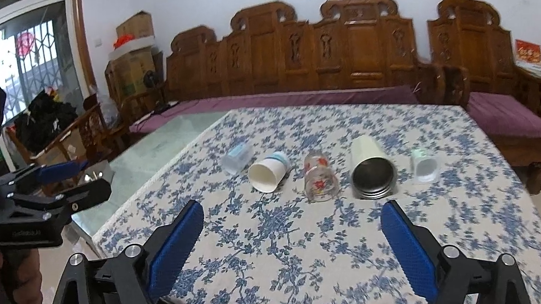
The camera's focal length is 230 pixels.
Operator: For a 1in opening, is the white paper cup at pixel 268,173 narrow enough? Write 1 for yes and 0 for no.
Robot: 0
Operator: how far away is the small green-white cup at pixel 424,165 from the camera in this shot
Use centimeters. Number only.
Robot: 40.7
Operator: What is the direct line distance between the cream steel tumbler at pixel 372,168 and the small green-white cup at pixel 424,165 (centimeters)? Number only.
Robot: 11.1
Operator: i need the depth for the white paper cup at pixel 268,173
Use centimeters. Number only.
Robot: 46.5
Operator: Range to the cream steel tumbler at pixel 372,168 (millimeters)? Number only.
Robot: 434
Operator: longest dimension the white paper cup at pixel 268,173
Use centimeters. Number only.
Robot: 10.0
